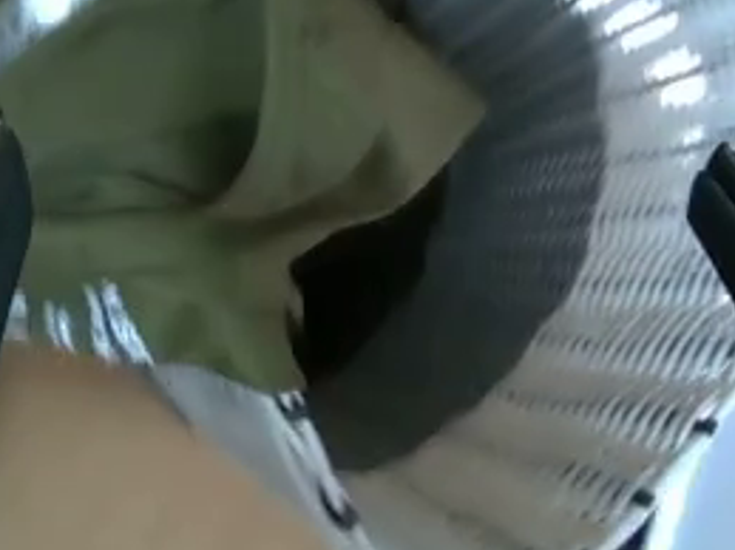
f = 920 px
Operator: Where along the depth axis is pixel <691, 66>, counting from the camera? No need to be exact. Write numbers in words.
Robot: Forty-seven centimetres
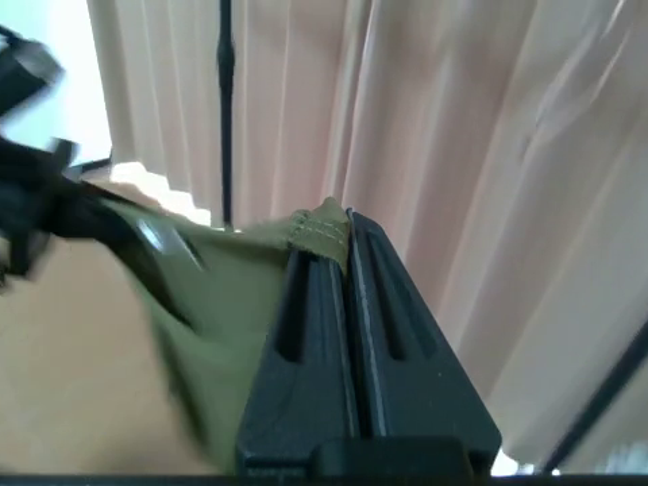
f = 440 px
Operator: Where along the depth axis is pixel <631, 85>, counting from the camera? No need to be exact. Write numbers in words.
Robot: Sixty-two centimetres
